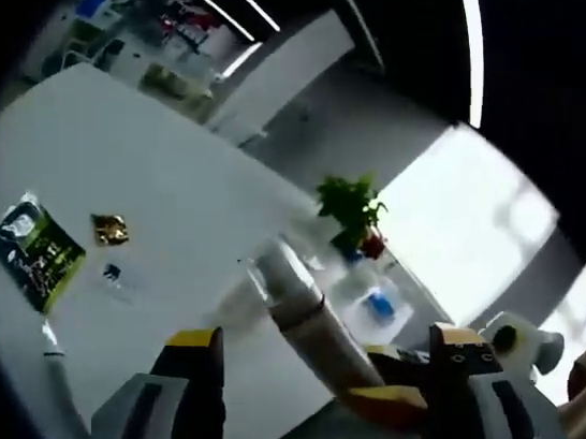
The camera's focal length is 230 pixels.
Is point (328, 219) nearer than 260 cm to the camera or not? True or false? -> True.
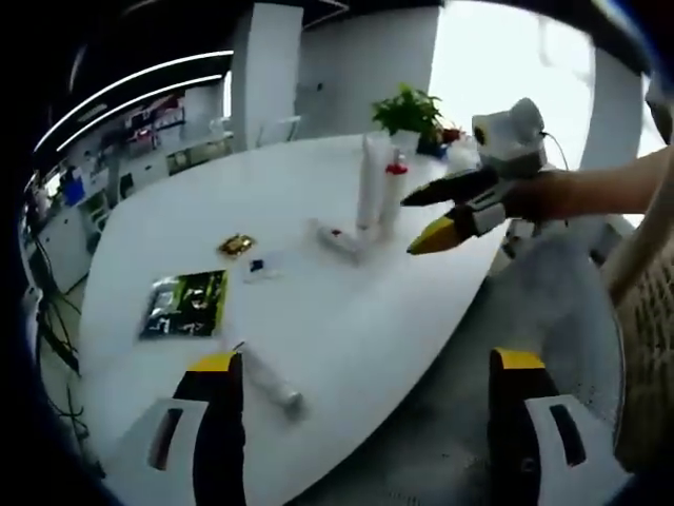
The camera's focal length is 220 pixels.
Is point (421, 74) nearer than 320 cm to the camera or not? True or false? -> True.
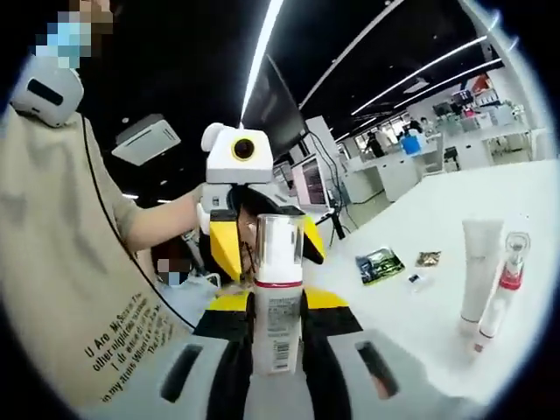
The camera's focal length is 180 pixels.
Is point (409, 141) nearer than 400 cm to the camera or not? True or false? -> True.
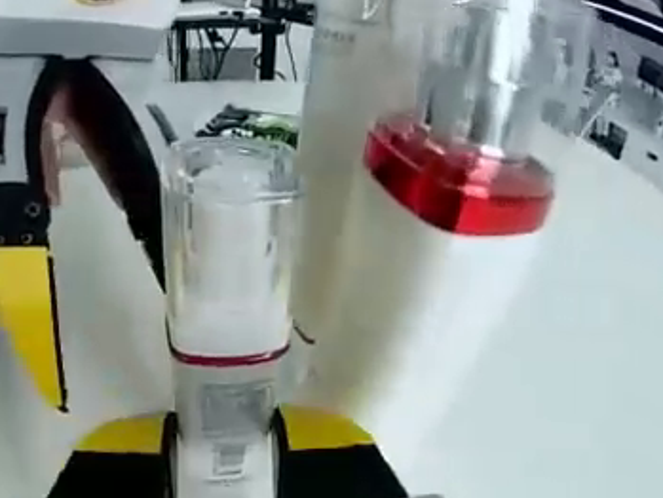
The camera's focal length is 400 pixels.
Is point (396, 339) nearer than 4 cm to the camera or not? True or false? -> False.
